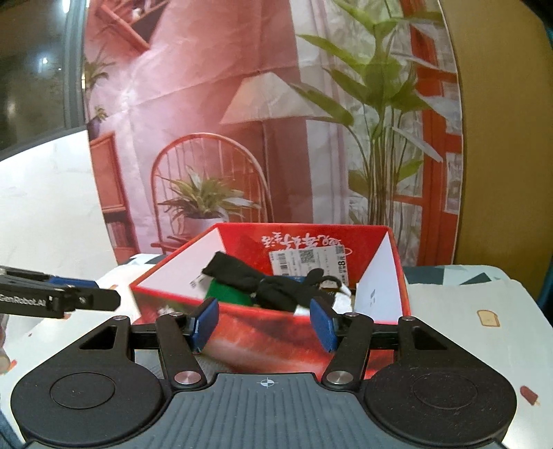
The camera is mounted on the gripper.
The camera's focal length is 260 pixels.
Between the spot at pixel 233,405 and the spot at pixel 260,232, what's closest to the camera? the spot at pixel 233,405
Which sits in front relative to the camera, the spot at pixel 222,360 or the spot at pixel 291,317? the spot at pixel 291,317
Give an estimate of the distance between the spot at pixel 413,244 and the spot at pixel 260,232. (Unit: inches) 16.1 inches
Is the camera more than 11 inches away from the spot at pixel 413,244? yep
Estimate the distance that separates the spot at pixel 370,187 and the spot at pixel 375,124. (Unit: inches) 6.1 inches
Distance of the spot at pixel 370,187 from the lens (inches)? 23.0 inches
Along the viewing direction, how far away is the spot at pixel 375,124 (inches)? 20.3 inches
